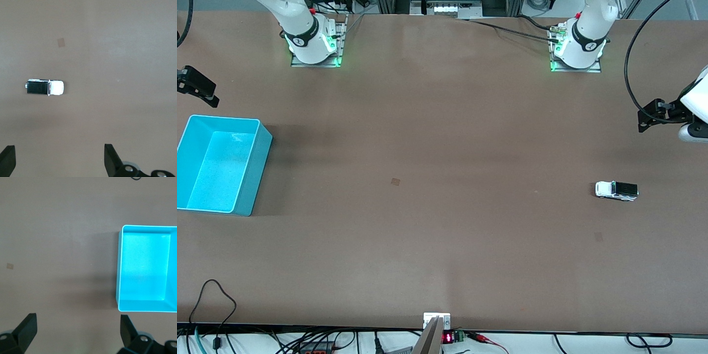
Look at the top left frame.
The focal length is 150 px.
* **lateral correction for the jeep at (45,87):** left
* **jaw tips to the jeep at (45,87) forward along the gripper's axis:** 35.3 cm
